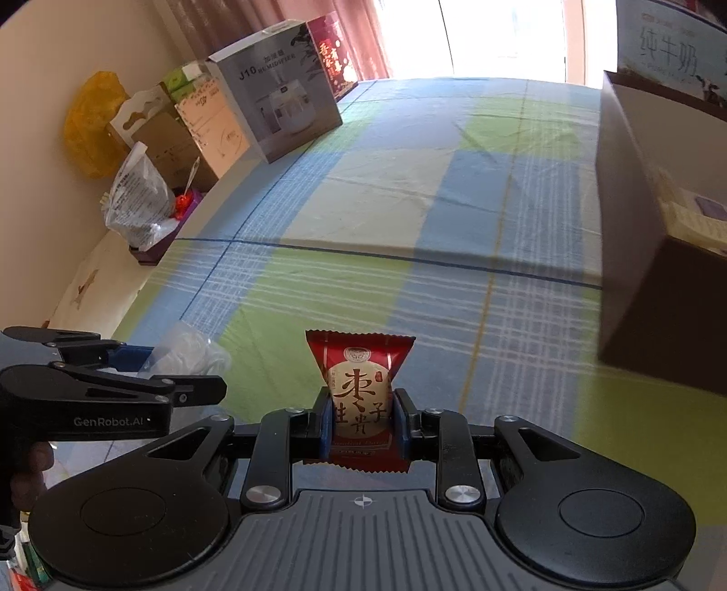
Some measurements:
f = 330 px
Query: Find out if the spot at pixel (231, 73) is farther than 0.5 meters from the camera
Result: No.
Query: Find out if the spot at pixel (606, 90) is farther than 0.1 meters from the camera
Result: Yes.
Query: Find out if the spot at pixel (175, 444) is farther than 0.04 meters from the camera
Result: Yes.
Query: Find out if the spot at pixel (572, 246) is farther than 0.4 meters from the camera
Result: No.
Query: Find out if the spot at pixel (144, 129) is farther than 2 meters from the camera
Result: No.
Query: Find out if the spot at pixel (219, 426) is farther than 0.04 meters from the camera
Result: Yes.
